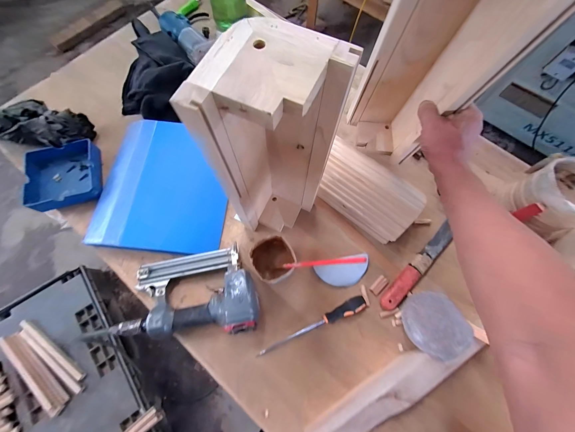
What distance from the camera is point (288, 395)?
43.8cm

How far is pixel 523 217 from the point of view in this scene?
0.461 meters

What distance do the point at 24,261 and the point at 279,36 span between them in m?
1.701

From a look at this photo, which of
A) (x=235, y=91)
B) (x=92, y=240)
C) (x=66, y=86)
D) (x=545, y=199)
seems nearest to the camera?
(x=235, y=91)

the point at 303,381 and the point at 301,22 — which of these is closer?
the point at 303,381

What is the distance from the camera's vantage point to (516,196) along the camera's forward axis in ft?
1.616

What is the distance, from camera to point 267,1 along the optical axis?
1915 mm

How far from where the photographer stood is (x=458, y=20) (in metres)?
0.316

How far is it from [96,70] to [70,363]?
109.2 centimetres

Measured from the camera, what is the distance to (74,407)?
0.913m

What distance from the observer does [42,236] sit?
124.7 cm

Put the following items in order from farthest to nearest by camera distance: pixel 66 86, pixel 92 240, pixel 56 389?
pixel 56 389 → pixel 66 86 → pixel 92 240

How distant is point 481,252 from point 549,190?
12.36 inches

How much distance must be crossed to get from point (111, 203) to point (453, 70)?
66.2cm

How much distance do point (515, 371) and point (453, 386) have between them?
12.06 inches

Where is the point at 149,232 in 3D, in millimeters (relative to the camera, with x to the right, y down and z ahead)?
(-309, 37, 543)

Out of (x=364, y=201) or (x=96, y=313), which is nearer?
(x=364, y=201)

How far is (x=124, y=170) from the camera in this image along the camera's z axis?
0.549 meters

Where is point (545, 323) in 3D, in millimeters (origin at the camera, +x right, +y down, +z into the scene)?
(213, 89, 200)

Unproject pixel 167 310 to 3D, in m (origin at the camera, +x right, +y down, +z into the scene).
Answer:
(-0.219, 0.172, 0.444)

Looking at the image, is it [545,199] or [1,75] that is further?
[1,75]

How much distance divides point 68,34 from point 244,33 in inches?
93.94

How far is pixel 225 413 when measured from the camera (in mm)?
1060
